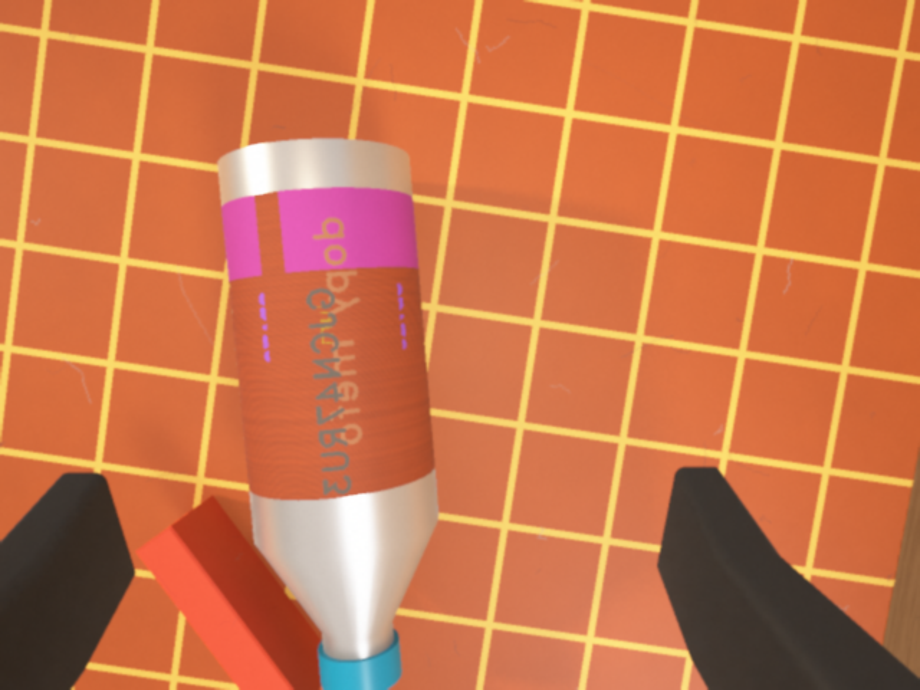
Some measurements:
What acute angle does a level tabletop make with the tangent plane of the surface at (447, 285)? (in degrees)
0
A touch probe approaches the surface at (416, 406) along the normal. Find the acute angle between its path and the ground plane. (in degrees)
26
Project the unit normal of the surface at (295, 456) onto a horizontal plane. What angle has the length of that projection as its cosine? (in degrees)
75
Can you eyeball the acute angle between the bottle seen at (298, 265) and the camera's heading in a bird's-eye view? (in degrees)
7
